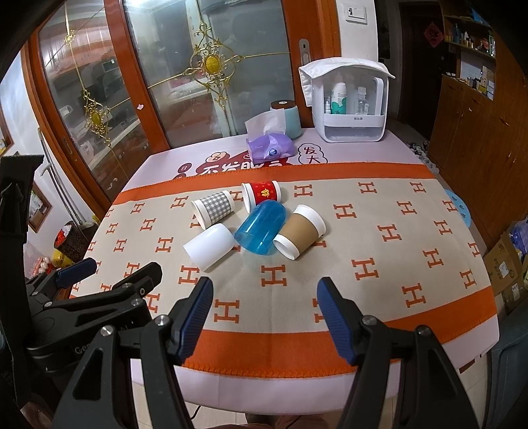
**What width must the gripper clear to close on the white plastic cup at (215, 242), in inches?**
2.4 inches

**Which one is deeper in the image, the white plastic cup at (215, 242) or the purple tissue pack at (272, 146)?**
the purple tissue pack

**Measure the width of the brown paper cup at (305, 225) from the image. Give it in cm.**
6.1 centimetres

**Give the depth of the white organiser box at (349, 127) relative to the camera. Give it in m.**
0.588 metres

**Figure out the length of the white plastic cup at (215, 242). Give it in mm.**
89 millimetres

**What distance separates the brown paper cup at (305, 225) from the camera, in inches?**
13.7 inches

